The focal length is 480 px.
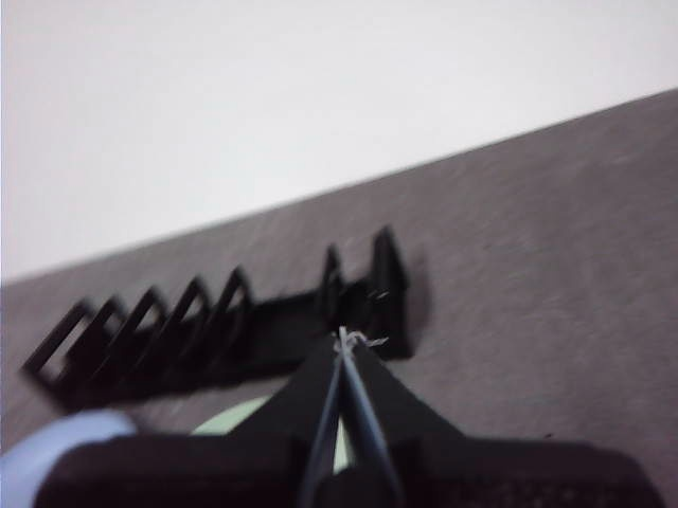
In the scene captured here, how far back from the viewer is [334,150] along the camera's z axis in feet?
2.543

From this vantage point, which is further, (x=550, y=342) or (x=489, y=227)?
(x=489, y=227)

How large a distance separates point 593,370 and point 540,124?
0.476m

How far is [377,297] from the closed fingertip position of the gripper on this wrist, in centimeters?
27.0

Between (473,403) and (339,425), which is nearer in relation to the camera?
(339,425)

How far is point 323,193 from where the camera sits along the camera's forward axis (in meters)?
0.810

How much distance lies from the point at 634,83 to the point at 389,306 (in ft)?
1.802

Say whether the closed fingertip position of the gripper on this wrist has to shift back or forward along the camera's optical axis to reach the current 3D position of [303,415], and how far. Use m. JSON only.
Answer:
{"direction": "back", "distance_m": 0.048}

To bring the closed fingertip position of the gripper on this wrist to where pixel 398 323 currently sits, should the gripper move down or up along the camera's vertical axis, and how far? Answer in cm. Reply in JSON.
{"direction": "down", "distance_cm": 3.7}

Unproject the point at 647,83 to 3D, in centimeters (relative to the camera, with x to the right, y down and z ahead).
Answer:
(42.9, -24.3, 68.4)

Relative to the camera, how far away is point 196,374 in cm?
48.7

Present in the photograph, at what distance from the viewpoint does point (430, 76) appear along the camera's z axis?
0.701 metres

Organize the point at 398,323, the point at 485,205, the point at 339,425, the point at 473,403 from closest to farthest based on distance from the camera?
the point at 339,425 < the point at 473,403 < the point at 398,323 < the point at 485,205

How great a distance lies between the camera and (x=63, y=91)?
753 millimetres

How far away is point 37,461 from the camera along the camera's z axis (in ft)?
1.546

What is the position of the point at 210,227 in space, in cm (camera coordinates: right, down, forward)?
(-24.5, -4.6, 85.1)

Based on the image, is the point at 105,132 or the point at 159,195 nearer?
the point at 105,132

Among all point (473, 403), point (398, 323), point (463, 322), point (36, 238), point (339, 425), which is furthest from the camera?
point (36, 238)

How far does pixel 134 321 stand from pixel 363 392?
19.39 inches

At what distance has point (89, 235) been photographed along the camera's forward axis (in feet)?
2.967

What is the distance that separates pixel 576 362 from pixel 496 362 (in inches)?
2.39

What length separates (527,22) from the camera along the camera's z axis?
653 mm

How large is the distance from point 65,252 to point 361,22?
701 millimetres

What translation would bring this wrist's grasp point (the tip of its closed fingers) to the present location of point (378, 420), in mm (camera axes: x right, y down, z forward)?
(6, 4, -49)

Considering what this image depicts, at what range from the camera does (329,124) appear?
75.1cm

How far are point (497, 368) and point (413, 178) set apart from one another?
40.8cm

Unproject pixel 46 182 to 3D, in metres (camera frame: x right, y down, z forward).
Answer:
(-0.532, -0.124, 0.846)
